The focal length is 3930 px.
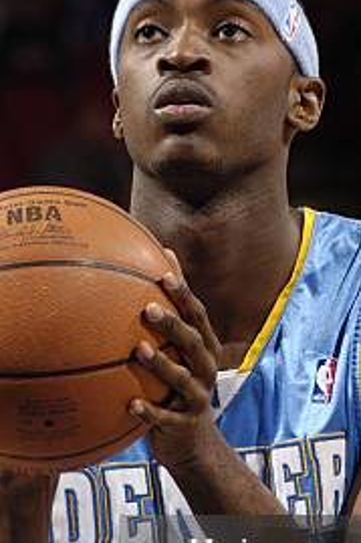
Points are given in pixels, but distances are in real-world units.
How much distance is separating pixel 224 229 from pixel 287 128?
0.30m

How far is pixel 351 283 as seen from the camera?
6011 millimetres

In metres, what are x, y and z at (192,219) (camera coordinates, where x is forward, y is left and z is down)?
(5.89, -0.02, -0.08)

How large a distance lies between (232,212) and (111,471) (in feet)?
1.51

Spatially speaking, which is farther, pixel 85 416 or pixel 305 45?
pixel 305 45

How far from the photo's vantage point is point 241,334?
6007 mm

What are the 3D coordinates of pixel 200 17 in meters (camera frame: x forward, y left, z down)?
(6.00, -0.03, -0.39)

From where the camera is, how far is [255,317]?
604 cm

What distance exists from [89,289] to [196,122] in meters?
0.99

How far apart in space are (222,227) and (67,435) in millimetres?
1242

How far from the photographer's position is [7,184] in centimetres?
2378

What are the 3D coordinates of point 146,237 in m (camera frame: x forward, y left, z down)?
(5.00, 0.04, -0.04)

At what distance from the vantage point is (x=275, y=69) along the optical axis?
19.8ft

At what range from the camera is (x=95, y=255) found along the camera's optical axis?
4.84 m

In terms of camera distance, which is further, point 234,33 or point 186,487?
point 234,33

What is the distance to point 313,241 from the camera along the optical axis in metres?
6.24

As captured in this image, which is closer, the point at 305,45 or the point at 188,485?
the point at 188,485

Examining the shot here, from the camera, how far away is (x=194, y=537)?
570 centimetres

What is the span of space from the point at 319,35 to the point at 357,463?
72.0 feet

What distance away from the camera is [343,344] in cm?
583

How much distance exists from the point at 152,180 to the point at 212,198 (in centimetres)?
9
